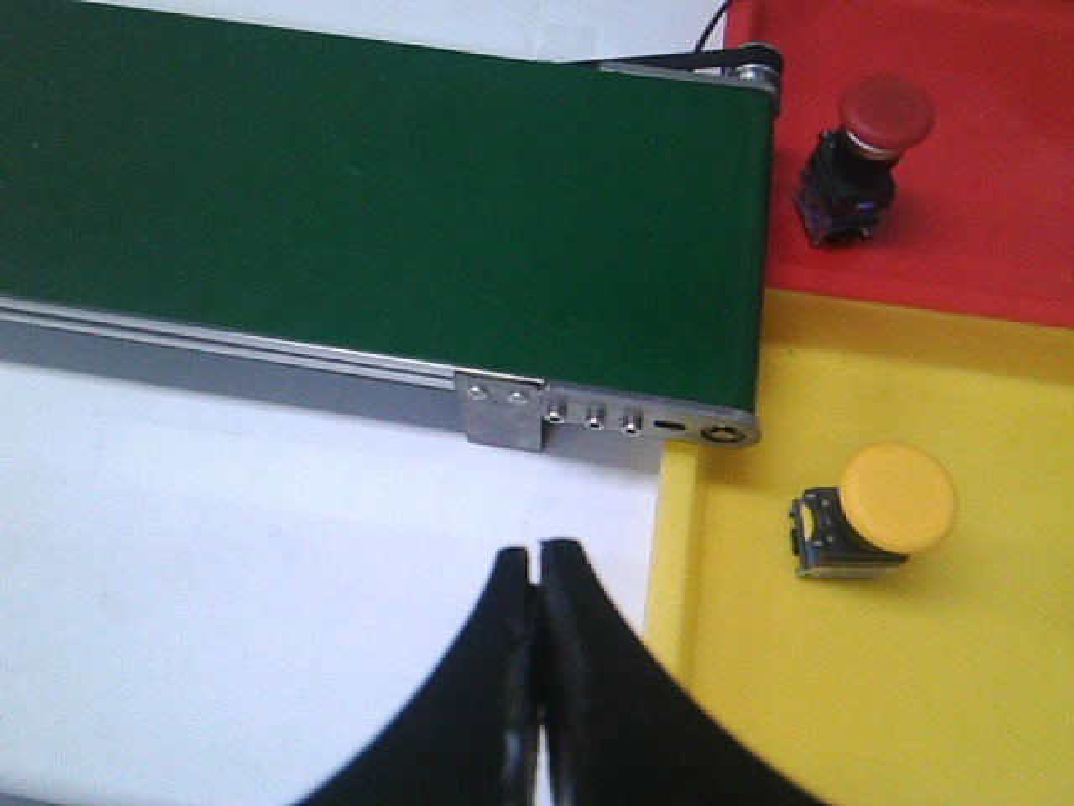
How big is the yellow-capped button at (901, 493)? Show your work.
Physical span ≈ 3.7 cm
Endpoints: (861, 534), (936, 459)
Span in the image = √((936 - 861)² + (534 - 459)²) = 106 px
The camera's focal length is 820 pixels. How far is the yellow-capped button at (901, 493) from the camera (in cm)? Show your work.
Depth = focal length × physical span / span in the image = 820 × 3.7 / 106 = 28.6 cm
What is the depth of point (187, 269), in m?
0.319
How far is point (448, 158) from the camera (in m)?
0.341
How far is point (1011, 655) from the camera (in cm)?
32.8
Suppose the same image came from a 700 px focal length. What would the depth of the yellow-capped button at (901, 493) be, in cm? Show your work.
Depth = focal length × physical span / span in the image = 700 × 3.7 / 106 = 24.4 cm
